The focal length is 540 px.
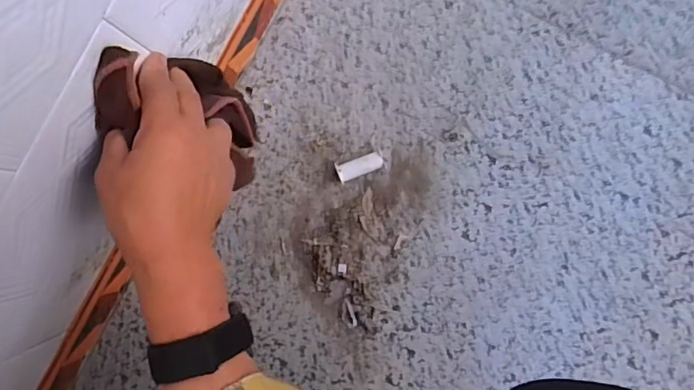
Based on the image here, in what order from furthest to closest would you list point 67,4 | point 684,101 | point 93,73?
point 684,101
point 93,73
point 67,4

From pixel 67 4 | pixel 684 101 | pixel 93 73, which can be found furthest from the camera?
pixel 684 101

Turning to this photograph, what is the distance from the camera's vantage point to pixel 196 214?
32.9 centimetres

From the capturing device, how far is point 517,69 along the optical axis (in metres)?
0.57

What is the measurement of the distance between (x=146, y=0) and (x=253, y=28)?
0.22 metres

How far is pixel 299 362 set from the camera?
1.877 ft

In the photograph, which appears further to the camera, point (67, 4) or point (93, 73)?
point (93, 73)

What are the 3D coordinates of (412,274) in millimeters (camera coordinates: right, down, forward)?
(65, 81, 569)

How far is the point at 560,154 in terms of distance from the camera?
56.3 centimetres

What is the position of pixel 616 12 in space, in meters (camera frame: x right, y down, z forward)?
(0.269, -0.184, 0.564)

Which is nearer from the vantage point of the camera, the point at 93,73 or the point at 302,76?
the point at 93,73

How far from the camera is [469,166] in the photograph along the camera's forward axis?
567mm

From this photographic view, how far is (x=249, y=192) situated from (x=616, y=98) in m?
0.38

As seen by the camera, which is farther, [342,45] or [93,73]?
[342,45]

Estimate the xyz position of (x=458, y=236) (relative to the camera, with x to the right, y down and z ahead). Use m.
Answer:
(0.112, 0.041, 0.566)

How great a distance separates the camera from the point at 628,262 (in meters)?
0.56

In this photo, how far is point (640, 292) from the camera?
556mm

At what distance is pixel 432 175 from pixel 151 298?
34.1cm

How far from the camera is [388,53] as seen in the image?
573 millimetres

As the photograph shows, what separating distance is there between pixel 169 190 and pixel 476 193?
34.2 cm

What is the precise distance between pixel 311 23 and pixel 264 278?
27.6 cm

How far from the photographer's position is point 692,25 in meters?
0.56

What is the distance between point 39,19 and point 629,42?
0.53 m
